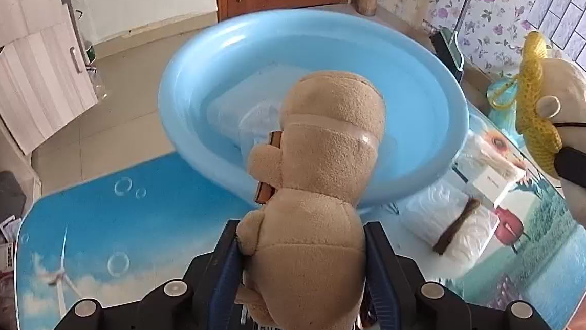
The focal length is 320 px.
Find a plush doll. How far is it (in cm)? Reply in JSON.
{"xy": [301, 244], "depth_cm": 9.8}
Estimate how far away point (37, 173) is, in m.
0.849
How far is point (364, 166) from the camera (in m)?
0.113
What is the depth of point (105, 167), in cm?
91.1
